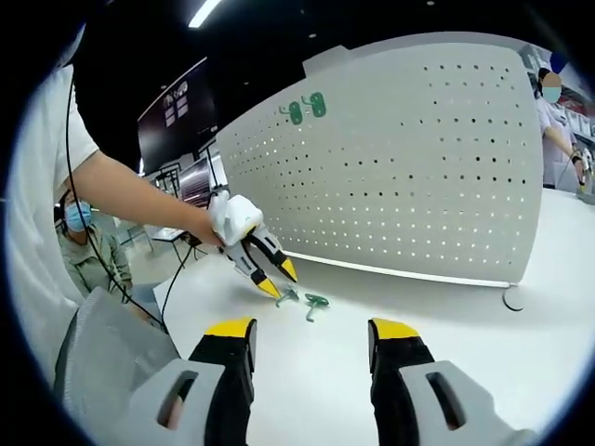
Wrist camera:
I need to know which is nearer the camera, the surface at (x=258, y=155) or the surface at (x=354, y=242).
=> The surface at (x=354, y=242)
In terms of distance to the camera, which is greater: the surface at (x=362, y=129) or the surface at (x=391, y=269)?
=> The surface at (x=391, y=269)
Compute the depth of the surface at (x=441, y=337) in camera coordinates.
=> About 18.4 cm
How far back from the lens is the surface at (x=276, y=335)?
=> About 26.6 cm
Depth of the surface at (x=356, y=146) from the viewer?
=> About 27.8 cm
